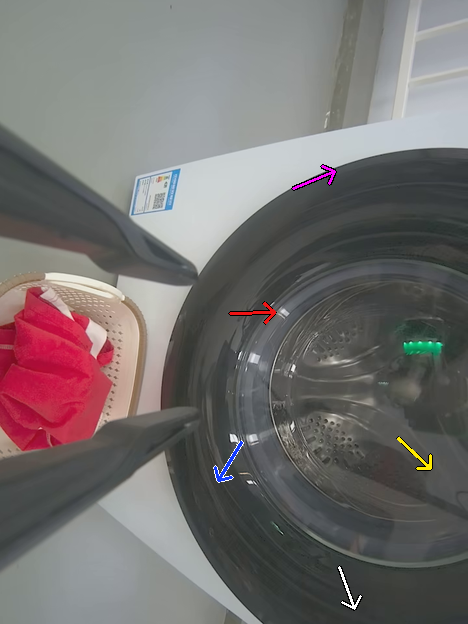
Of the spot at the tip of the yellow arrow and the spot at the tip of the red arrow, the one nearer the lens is the spot at the tip of the yellow arrow.
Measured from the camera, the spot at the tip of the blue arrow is 35.9 centimetres away.
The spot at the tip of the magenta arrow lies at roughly 35.0 centimetres from the camera.
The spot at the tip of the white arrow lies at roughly 25.0 centimetres from the camera.
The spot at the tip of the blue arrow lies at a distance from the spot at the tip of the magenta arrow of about 37.3 centimetres.
